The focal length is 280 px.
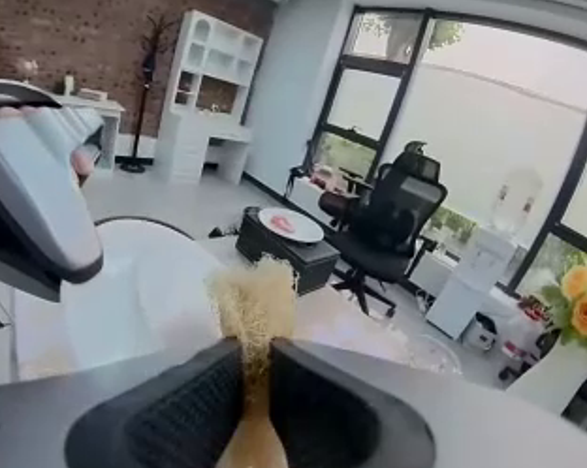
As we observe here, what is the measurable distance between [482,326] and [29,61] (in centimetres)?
452.2

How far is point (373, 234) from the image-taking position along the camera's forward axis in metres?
2.135

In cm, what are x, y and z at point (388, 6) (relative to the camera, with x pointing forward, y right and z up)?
(246.2, 110.1, 241.4)

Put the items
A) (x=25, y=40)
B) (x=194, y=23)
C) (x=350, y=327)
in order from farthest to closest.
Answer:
(x=194, y=23)
(x=25, y=40)
(x=350, y=327)

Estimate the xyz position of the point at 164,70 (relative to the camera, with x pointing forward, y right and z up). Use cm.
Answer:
(272.5, -146.5, 187.9)

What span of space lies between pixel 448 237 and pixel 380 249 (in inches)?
39.18

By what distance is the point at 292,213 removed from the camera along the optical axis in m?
0.696

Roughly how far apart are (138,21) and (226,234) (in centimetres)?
249.9

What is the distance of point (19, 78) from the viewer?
1.743 m

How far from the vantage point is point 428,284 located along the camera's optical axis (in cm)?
230.2

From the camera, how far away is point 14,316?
0.958ft

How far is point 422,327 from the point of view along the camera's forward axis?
2043 millimetres

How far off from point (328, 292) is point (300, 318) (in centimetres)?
13.5

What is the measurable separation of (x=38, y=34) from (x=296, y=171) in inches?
124.93

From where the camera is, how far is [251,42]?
126.04 inches

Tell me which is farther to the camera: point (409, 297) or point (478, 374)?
point (409, 297)

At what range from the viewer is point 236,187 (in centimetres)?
361.5

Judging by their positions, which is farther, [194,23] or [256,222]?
[194,23]

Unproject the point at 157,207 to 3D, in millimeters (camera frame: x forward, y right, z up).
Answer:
(2430, -1260, 228)

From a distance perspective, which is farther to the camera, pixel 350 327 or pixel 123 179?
pixel 123 179

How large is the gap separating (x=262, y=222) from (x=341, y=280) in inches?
67.20

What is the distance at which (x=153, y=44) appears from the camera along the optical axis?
2.465m

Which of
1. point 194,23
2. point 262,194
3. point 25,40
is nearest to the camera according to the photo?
point 25,40
